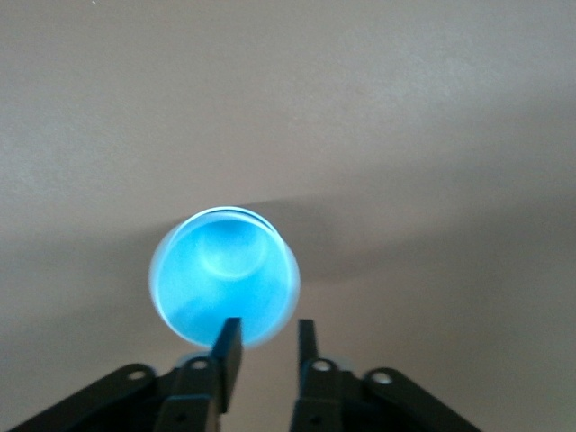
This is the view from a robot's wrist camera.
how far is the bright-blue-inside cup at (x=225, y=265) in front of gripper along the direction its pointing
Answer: Approximately 11.4 cm.
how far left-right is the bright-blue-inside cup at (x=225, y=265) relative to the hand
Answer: Left 4.2 cm.
